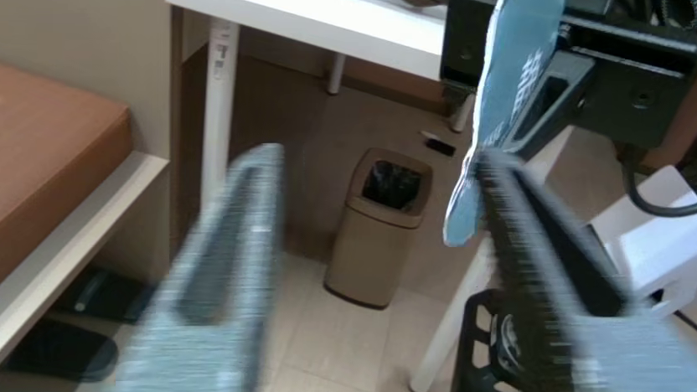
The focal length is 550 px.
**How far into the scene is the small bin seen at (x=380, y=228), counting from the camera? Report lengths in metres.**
roughly 1.089 m

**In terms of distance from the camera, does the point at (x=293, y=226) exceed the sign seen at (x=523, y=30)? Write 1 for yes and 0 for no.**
1

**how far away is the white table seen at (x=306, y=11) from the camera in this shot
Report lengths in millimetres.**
roughly 650 mm

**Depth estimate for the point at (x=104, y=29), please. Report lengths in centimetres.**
roughly 72.1 cm

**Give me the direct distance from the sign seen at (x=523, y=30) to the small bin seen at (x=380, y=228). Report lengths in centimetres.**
roughly 92.0 cm

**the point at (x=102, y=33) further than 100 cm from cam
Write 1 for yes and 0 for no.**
0

